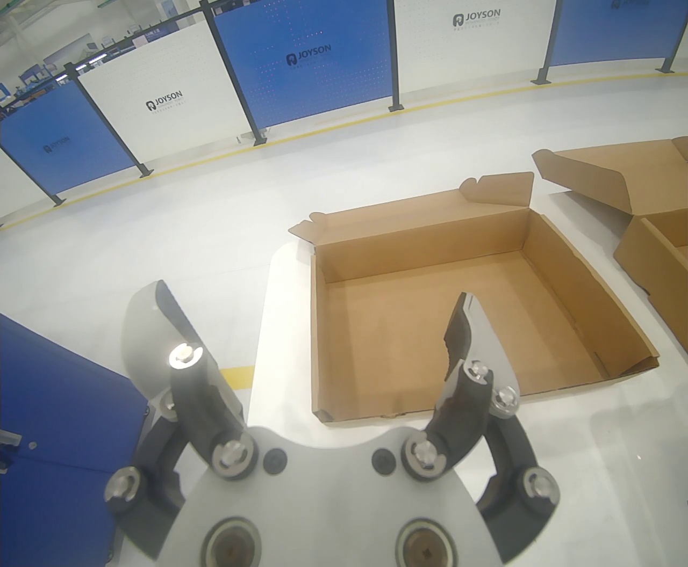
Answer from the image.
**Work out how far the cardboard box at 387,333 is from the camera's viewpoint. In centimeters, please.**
~33.8cm

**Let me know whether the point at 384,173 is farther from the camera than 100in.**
nope

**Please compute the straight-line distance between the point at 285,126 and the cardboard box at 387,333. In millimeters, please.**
~3236mm

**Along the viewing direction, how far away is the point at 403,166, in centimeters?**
~197.8cm

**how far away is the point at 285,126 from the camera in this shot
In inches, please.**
~114.5in

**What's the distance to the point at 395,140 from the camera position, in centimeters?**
~227.7cm

